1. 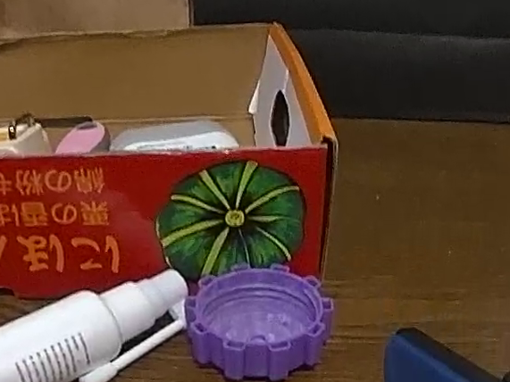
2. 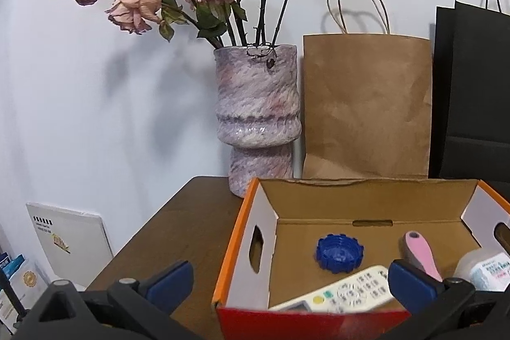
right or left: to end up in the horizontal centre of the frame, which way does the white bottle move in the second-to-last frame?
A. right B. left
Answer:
A
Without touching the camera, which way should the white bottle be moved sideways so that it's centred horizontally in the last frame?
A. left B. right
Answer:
A
